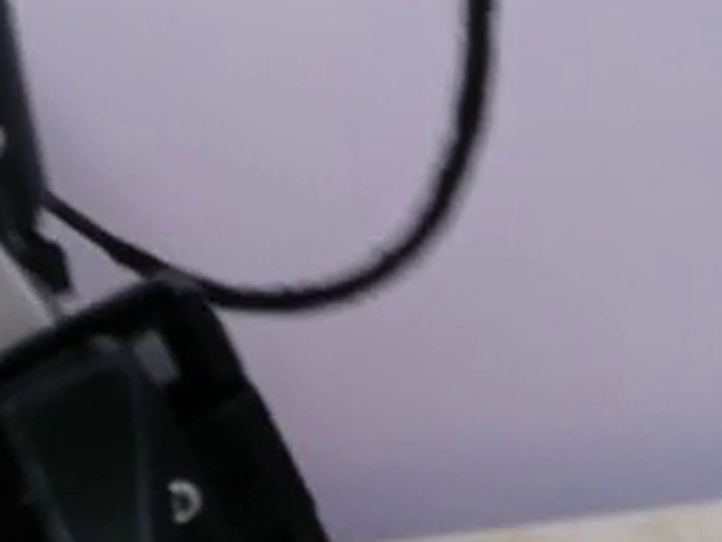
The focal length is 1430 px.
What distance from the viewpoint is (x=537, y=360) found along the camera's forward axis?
81.2 centimetres

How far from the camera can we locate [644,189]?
2.557 feet

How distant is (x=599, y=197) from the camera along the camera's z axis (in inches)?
30.63

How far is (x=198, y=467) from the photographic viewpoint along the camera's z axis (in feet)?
0.721

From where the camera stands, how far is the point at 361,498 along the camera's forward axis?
831mm

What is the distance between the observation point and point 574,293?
0.799 m

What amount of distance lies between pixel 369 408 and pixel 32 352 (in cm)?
58.3

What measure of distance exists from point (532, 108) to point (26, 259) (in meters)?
0.491

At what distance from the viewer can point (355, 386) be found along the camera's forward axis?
0.802 m

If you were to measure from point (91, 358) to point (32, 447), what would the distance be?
18 millimetres

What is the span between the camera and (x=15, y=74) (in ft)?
0.990

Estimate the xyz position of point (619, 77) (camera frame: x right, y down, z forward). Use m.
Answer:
(0.136, -0.103, 0.752)

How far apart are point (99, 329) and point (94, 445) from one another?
3.8cm

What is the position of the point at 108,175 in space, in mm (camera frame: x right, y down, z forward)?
(-130, -50, 733)

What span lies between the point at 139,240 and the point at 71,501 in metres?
0.563

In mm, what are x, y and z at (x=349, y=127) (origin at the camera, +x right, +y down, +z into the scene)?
(-6, -74, 742)

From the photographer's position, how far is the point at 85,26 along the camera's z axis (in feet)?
2.300
